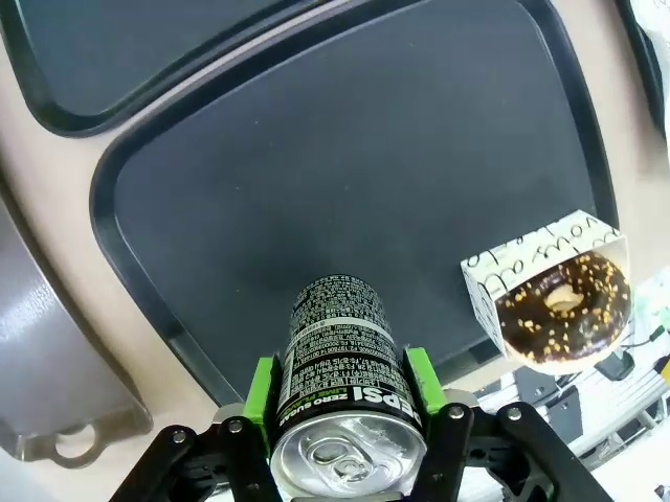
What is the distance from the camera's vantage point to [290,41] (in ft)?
0.624

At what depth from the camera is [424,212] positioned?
0.239 meters

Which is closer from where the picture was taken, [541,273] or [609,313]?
[609,313]

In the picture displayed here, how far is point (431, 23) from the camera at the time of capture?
0.191 meters

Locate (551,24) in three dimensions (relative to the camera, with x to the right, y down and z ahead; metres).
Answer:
(0.141, -0.165, 0.188)

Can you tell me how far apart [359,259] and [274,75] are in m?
0.128

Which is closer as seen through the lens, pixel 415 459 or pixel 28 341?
pixel 415 459

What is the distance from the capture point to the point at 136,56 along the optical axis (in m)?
0.182

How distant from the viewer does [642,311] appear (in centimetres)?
47.4

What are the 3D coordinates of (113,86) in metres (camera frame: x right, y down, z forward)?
(-0.143, -0.115, 0.187)

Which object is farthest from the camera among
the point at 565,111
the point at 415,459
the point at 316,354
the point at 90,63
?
the point at 565,111

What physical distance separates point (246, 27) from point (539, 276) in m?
0.237

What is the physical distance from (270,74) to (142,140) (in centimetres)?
8.9

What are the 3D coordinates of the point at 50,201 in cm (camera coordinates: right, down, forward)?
(-20.7, -4.9, 21.0)

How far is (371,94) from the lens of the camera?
20.7 cm

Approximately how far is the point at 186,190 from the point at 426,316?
0.186 metres

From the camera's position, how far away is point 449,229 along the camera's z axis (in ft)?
0.804

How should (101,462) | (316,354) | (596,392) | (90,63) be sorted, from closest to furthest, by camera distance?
1. (316,354)
2. (90,63)
3. (101,462)
4. (596,392)

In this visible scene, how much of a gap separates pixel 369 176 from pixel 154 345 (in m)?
0.200

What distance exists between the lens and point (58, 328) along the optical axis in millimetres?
247

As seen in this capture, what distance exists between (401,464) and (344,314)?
0.068 meters

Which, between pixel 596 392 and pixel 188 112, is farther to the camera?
pixel 596 392

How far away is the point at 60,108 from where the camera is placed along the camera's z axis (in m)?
0.185
